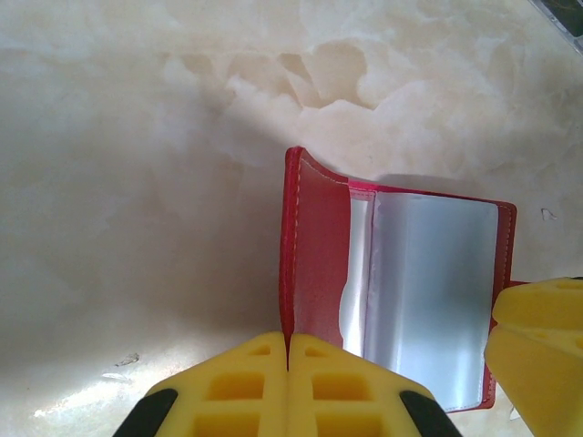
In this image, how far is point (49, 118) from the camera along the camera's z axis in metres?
0.106

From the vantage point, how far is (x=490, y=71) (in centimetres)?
18.2

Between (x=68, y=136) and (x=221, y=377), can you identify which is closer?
(x=221, y=377)

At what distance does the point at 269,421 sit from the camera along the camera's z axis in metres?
0.055

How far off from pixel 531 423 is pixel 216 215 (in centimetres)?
11.8

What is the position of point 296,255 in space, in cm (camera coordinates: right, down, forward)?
(0.3, 1.0, 10.5)

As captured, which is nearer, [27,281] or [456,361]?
[27,281]

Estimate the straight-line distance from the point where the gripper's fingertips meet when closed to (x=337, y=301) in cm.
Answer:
5.1

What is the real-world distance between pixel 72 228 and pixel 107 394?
5.5cm

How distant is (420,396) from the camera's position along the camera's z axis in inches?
2.43

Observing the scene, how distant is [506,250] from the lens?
18.5 centimetres

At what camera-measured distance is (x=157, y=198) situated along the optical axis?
119 millimetres

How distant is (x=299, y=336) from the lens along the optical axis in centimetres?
8.7

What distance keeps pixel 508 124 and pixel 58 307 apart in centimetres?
22.1

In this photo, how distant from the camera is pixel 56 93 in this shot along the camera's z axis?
106 mm

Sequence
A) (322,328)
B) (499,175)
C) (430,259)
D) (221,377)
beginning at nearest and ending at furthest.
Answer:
(221,377) < (322,328) < (430,259) < (499,175)

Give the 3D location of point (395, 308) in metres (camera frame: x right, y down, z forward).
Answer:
(0.045, 0.036, 0.147)

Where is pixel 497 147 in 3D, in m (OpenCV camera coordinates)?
(0.112, -0.039, 0.188)

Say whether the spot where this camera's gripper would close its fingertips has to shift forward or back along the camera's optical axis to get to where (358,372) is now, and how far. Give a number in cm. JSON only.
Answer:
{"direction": "back", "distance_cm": 2.3}

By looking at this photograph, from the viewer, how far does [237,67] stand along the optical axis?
128 millimetres

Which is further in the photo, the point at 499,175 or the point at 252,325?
the point at 499,175

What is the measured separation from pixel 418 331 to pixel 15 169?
0.510ft

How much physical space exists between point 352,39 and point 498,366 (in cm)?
13.5

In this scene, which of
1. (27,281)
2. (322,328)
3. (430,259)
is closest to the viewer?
(27,281)

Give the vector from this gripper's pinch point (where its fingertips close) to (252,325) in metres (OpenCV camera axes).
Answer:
(-0.013, 0.005, 0.042)

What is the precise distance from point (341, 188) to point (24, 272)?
0.364 ft

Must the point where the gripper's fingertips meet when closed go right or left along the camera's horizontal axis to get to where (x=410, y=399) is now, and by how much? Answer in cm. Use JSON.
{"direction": "right", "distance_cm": 2.1}
